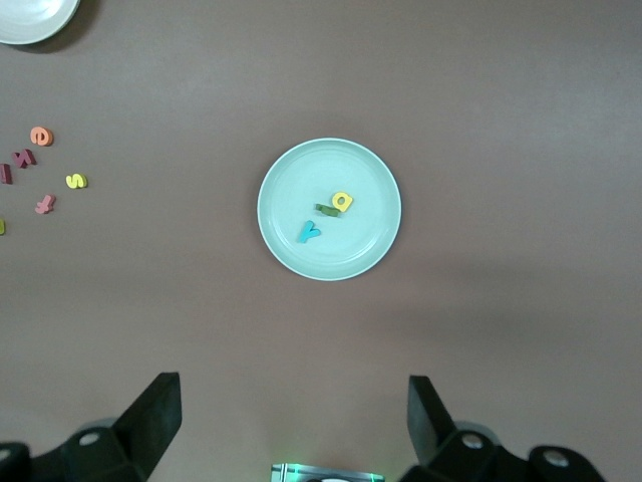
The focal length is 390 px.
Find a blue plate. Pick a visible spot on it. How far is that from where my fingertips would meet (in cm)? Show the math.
Where the fingertips would meet: at (297, 384), depth ≈ 16.4 cm
Blue plate: at (319, 168), depth ≈ 54.3 cm
Forward = object depth − fingertip depth = 54.3 − 16.4 = 37.9 cm
Right of the fingertips ≈ 0.5 cm
Down from the fingertips ≈ -16.3 cm
Total distance = √(forward² + right² + down²) = √(37.9² + 0.5² + (-16.3)²) = 41.3 cm
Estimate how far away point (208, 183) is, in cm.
55.7
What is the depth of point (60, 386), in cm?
64.2
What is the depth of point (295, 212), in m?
0.559
